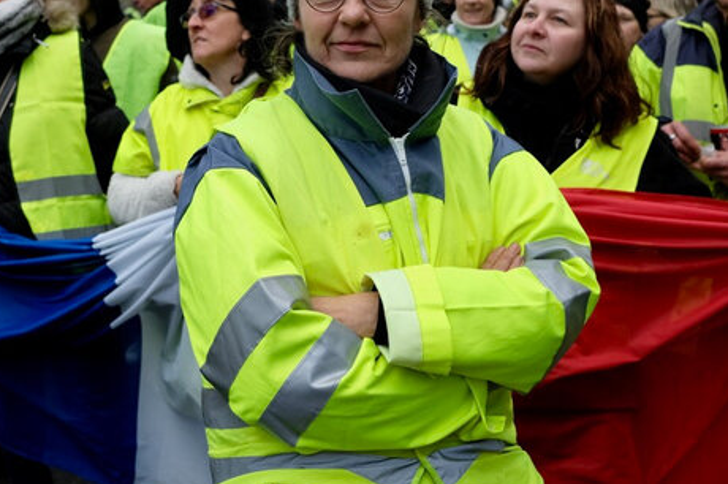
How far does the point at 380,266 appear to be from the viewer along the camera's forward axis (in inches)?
71.3

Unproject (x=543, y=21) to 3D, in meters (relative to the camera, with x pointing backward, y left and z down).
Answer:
(-3.02, -0.52, -0.64)

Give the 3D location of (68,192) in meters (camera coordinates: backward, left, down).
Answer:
(-3.52, 1.03, -0.17)

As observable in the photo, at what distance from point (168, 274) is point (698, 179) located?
5.28 feet

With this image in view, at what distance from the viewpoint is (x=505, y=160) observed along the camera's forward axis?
2039 mm

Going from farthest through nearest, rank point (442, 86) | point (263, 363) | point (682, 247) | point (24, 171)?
point (24, 171)
point (682, 247)
point (442, 86)
point (263, 363)

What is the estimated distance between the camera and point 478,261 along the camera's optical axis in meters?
1.94

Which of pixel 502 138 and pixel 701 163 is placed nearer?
pixel 502 138

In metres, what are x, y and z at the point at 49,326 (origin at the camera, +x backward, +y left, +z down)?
(-3.03, 0.94, 0.26)

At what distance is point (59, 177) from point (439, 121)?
6.50ft

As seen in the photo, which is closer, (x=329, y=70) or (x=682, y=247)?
(x=329, y=70)

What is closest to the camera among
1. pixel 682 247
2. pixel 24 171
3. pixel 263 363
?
pixel 263 363

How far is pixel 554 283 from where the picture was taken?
1.84m

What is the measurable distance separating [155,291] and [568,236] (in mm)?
1353

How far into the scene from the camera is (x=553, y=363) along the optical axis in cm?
185

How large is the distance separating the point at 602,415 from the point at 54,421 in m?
1.66

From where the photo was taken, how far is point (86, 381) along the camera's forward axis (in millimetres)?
3166

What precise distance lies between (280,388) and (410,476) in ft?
0.93

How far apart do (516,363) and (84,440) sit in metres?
1.87

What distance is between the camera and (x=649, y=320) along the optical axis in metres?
2.81

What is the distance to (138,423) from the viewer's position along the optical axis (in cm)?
314

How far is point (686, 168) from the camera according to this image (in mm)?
3146

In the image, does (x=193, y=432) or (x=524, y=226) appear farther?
(x=193, y=432)
